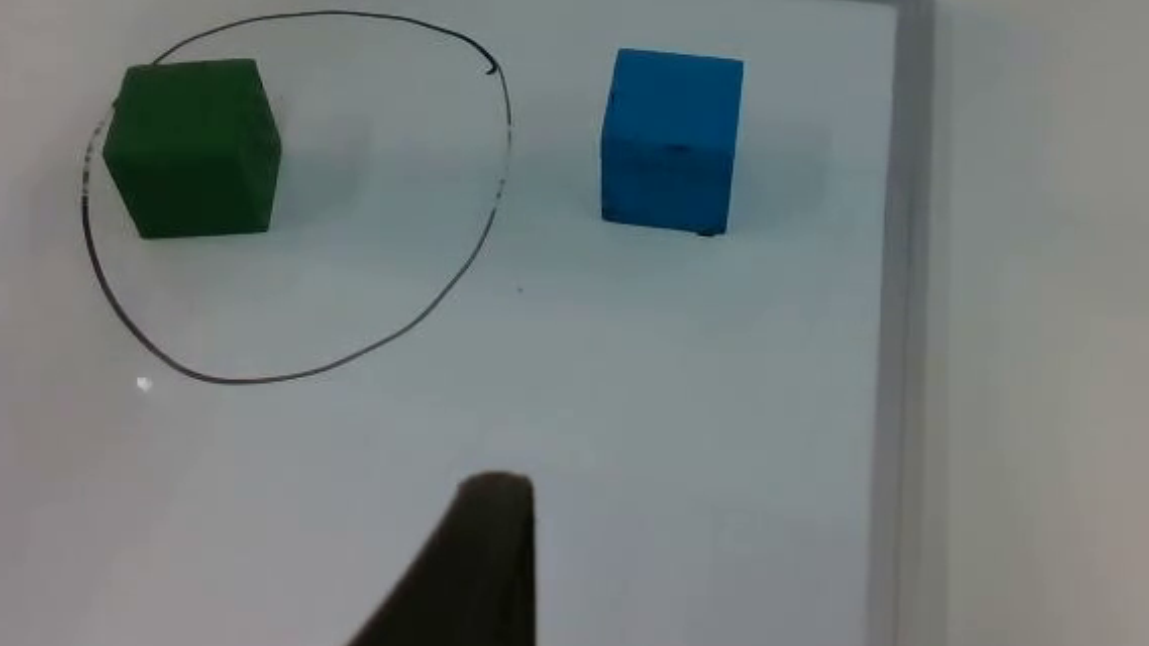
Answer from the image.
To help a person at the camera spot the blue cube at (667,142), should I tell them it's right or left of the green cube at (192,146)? right
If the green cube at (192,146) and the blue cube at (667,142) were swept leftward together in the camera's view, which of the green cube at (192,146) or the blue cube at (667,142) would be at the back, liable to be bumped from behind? the blue cube
